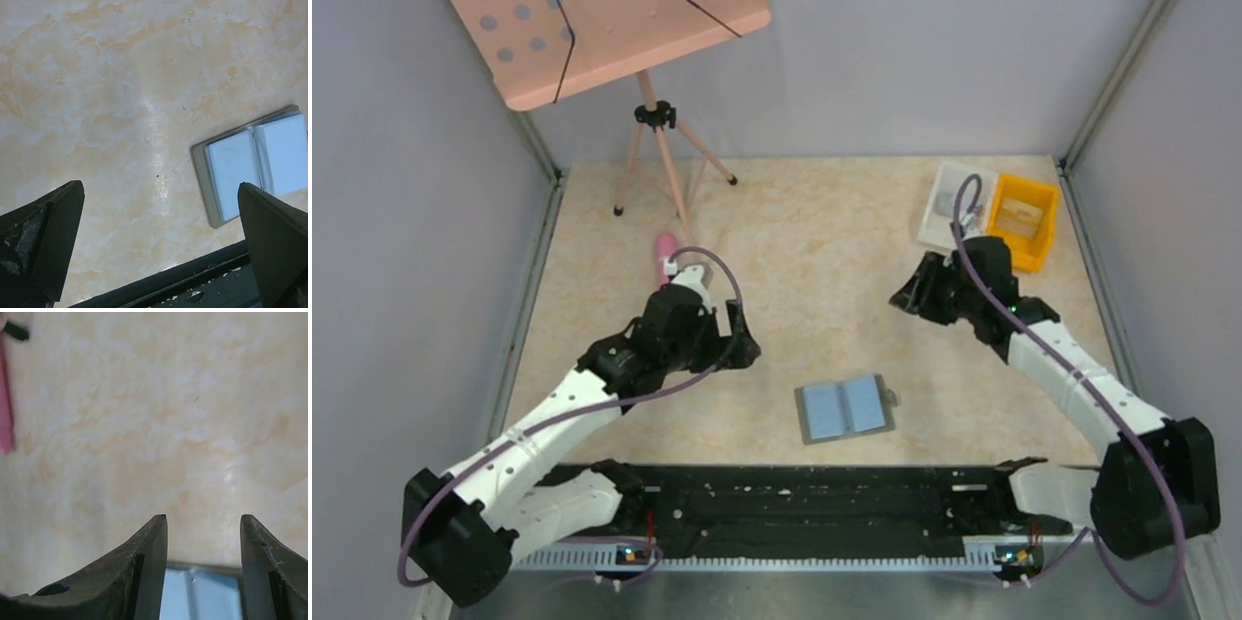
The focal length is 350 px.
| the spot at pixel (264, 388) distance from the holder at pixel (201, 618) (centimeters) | 20.4 |
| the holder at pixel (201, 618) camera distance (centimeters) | 30.0 |
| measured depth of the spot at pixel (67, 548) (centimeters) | 45.1 |
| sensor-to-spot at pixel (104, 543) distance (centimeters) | 40.3 |
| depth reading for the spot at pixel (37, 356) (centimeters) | 45.6 |
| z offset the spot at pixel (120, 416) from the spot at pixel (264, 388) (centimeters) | 10.9 |
